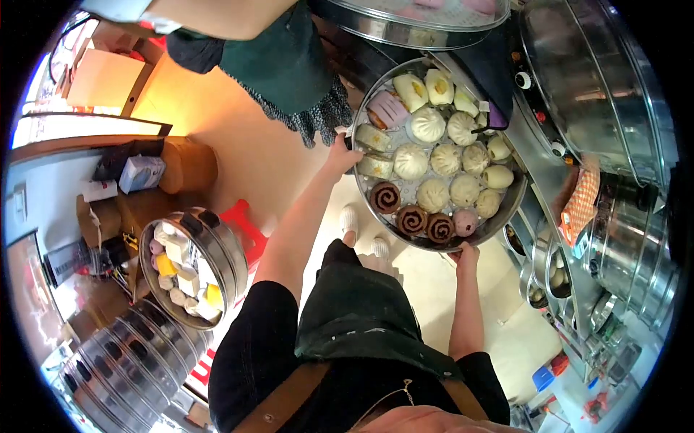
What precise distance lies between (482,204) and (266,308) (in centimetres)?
59.8

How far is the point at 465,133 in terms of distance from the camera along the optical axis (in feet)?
1.616

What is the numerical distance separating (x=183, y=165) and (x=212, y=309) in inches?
28.32

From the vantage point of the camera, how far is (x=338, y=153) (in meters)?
0.446

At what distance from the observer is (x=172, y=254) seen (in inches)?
26.49

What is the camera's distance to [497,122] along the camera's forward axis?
0.366m

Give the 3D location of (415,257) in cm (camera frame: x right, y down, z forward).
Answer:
(40.5, 22.2, 121.6)

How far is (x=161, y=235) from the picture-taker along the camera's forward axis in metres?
0.693

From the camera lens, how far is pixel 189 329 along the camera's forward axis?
0.774 metres

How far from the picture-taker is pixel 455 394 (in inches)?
7.97

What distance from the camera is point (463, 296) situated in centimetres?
44.9

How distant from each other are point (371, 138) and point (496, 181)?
372mm

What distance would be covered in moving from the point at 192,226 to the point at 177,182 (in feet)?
1.564

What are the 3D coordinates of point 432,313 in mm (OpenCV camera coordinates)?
(618, 672, 1383)

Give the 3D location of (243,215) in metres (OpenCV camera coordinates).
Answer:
(-0.611, -0.020, 1.236)

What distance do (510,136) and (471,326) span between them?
449 millimetres

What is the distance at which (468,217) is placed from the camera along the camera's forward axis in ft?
1.811

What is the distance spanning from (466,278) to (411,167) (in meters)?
0.308
